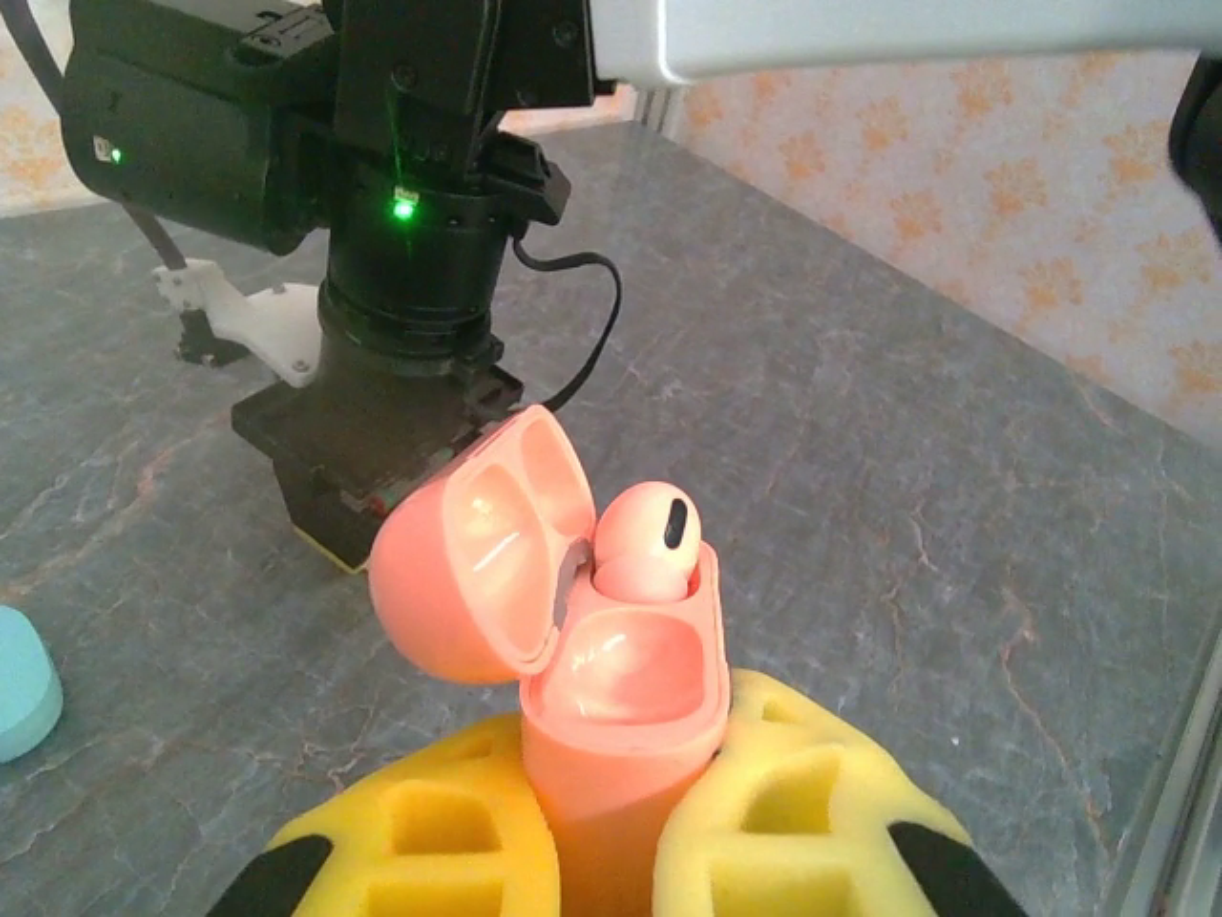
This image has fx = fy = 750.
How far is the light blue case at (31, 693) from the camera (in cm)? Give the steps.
True size ≈ 4.4 cm
Edges: (31, 625), (31, 749)
Apparent size = 749 − 625 = 124 px
Depth = focal length × true size ÷ apparent size = 750 × 4.4 ÷ 124 = 26.6 cm
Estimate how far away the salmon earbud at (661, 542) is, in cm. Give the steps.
True size ≈ 1.5 cm
Edges: (594, 540), (699, 544)
Apparent size = √((699 − 594)² + (544 − 540)²) = 105 px
Depth = focal length × true size ÷ apparent size = 750 × 1.5 ÷ 105 = 10.7 cm
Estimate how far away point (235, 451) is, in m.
0.39
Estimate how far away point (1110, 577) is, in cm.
46.0
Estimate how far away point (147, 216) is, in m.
0.27
